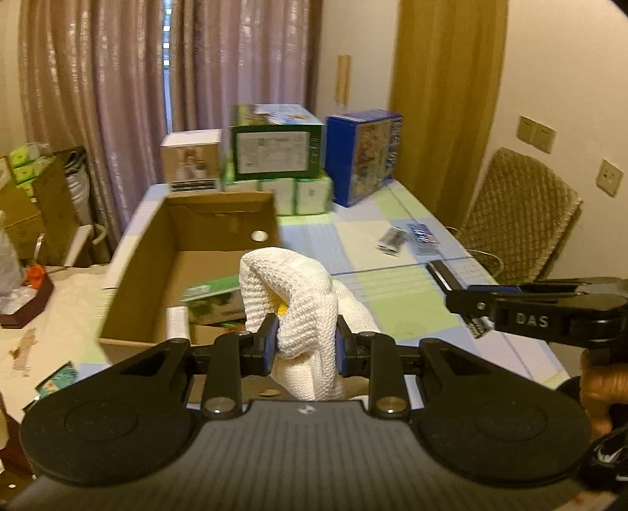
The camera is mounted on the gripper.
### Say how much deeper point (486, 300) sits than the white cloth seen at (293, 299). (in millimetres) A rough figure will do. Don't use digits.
twenty-five millimetres

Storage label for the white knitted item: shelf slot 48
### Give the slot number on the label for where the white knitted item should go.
The white knitted item should go in shelf slot 48.

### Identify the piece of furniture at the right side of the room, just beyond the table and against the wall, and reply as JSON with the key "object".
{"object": "woven chair"}

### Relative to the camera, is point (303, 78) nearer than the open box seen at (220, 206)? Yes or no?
no

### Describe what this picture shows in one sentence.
A black gripper holds a white knitted item over a table with a checkered cover, where a cardboard box and several packaged goods sit in front of closed-looking curtains.

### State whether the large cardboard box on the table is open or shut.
The large cardboard box is open.

